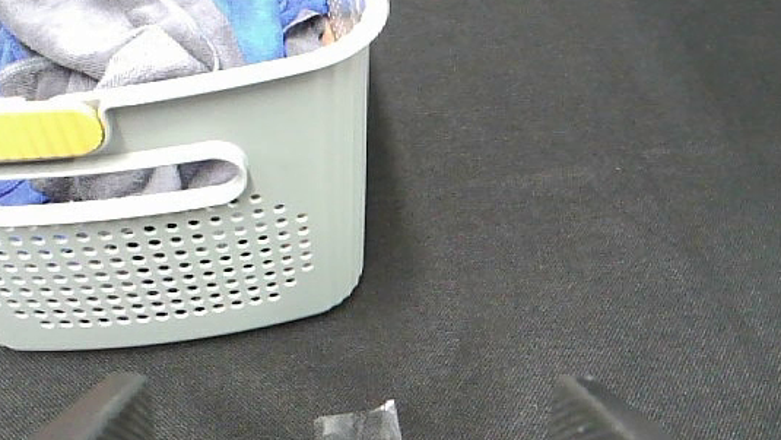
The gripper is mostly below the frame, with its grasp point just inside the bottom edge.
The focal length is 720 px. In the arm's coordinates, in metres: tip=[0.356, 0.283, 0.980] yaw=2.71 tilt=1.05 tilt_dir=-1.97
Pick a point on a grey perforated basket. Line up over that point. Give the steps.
Grey perforated basket: at (181, 256)
Spot straight below the gripper: below the image
Offset right in the image ≈ -0.089 m
Offset up in the image ≈ 0.168 m
Image right, in the arm's axes = (cos(yaw), sin(yaw)) = (cos(2.71), sin(2.71)) = (-0.908, 0.418)
Image up, in the arm's axes = (-sin(yaw), cos(yaw)) = (-0.418, -0.908)
Move = offset right × image right + offset up × image up = -0.089 × (-0.908, 0.418) + 0.168 × (-0.418, -0.908) = (0.011, -0.190) m
Goal = tip + move = (0.356, 0.283) + (0.011, -0.190) = (0.367, 0.093) m
Distance to move = √(0.011² + (-0.190)²) = 0.190 m
Already lined up (within 0.02 m)? 0.190 ≥ 0.02, so no
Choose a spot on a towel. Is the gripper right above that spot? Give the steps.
Towel: at (108, 15)
Spot straight below the gripper: below the image
Offset right in the image ≈ -0.153 m
Offset up in the image ≈ 0.336 m
Image right, in the arm's axes = (cos(yaw), sin(yaw)) = (cos(2.71), sin(2.71)) = (-0.908, 0.418)
Image up, in the arm's axes = (-sin(yaw), cos(yaw)) = (-0.418, -0.908)
Move = offset right × image right + offset up × image up = -0.153 × (-0.908, 0.418) + 0.336 × (-0.418, -0.908) = (-0.002, -0.369) m
Goal = tip + move = (0.356, 0.283) + (-0.002, -0.369) = (0.354, -0.086) m
Distance to move = √((-0.002)² + (-0.369)²) = 0.369 m
Lined up (within 0.02 m)? 0.369 ≥ 0.02, so no
